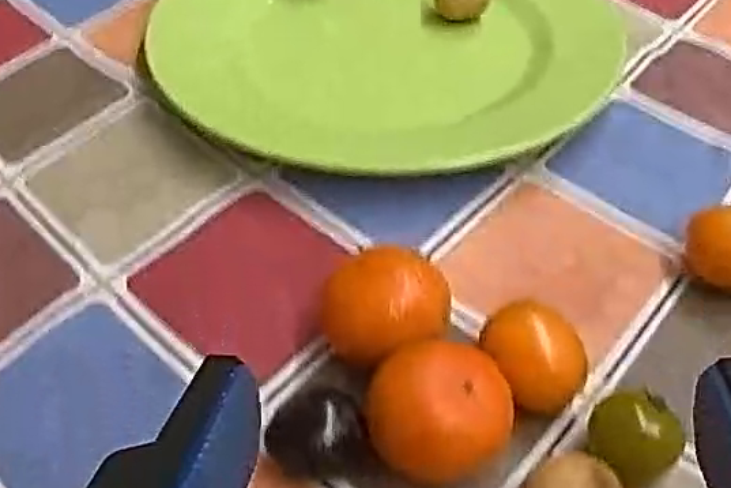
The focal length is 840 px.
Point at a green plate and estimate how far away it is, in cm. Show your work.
Position in the image: (353, 75)
Edges: (144, 44), (624, 44)
Size in pixels = 624 - 144 = 480 px
Actual size ~ 21.6 cm
Distance = focal length * actual size / size in pixels = 840 * 21.6 / 480 = 37.8 cm
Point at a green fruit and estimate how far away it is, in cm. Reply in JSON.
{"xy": [633, 432], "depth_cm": 22.1}
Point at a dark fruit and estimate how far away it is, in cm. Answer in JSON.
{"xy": [316, 438], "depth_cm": 21.5}
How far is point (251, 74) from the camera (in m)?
0.356
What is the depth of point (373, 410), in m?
0.216
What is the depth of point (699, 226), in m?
0.286
